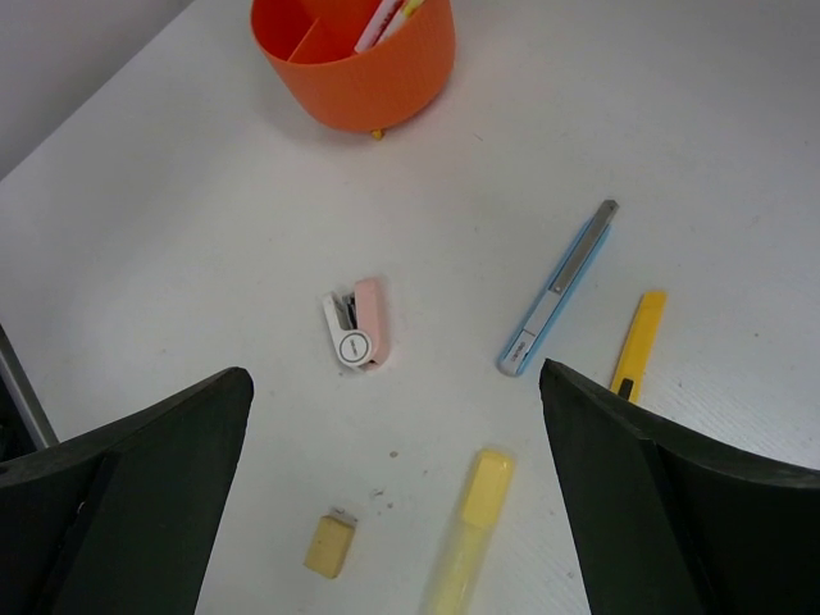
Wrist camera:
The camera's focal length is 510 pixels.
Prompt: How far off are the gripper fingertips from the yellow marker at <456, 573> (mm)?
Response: 210

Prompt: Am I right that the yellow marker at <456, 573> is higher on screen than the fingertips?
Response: no

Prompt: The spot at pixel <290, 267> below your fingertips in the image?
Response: no

